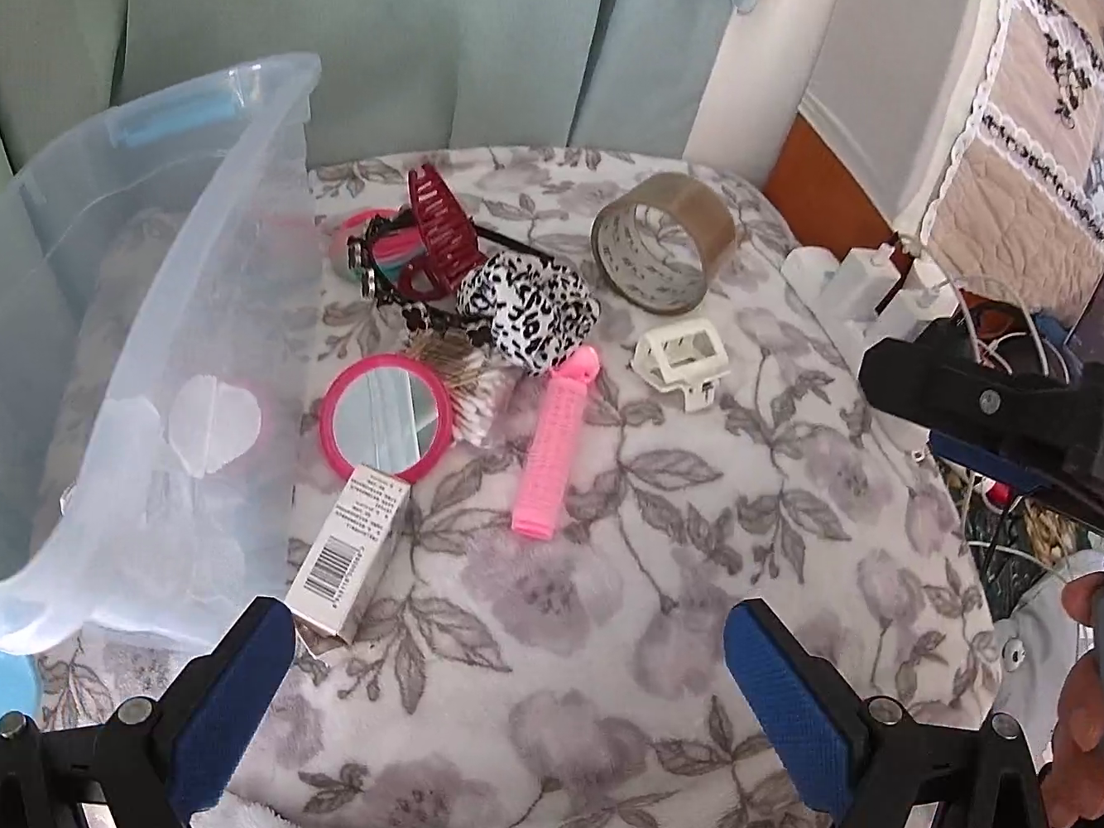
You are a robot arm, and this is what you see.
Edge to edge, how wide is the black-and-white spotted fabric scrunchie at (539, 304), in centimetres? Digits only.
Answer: 6.7
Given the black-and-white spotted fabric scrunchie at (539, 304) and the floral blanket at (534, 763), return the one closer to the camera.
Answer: floral blanket
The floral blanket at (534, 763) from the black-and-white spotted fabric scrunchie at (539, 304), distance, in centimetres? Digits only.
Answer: 22.2
